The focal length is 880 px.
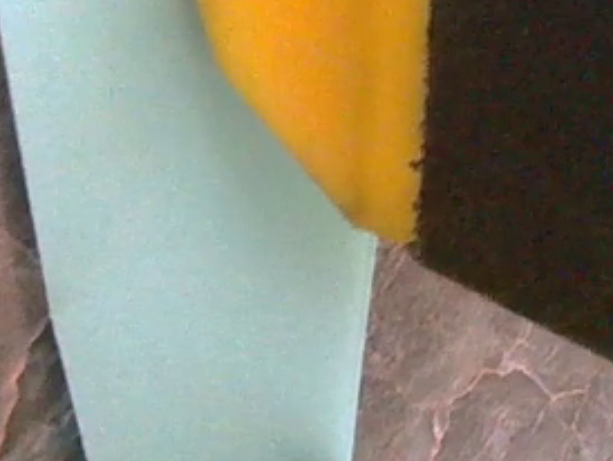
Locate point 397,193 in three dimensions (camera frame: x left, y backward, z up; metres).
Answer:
(-0.007, -0.068, 0.003)

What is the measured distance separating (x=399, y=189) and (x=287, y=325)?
3.8cm

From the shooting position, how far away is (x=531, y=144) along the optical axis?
59 mm

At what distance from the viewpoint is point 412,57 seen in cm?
6.3

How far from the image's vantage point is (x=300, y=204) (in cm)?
10.2

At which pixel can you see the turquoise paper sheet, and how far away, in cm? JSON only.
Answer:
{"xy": [177, 218], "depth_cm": 9.4}

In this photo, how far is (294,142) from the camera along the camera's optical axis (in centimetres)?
7.8

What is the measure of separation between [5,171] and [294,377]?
0.04 meters

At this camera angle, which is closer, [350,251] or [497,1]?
[497,1]

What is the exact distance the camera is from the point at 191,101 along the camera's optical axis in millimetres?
94

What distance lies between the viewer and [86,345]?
0.298 feet

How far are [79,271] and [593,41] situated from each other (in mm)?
56

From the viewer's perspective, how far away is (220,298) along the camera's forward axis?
9.7cm

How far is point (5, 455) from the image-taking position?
8.7 cm

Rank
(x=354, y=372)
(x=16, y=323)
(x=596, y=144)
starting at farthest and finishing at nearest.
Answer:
(x=354, y=372), (x=16, y=323), (x=596, y=144)

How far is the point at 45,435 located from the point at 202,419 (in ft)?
0.05

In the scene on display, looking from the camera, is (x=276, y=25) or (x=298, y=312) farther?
(x=298, y=312)

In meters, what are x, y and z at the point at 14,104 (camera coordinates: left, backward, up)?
(0.028, -0.086, 0.012)
